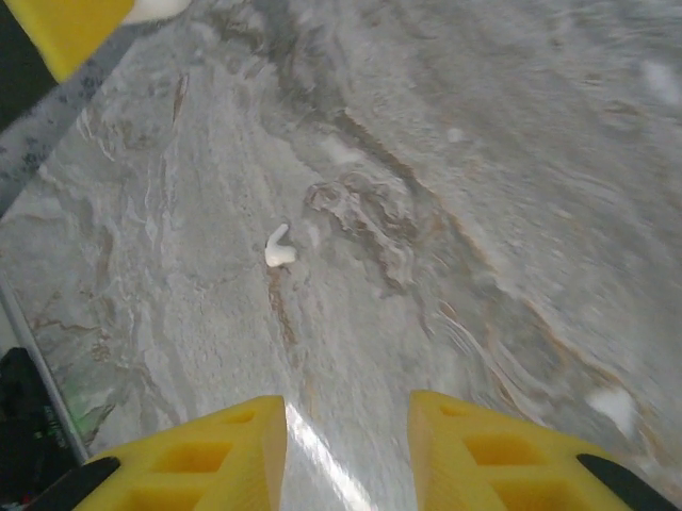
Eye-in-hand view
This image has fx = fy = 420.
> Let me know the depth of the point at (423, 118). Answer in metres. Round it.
0.28 metres
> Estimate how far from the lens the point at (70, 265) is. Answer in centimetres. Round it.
39 centimetres
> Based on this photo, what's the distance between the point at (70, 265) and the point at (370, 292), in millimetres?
304 millimetres
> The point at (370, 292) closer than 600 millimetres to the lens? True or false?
true
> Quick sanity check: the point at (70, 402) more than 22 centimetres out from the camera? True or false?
true
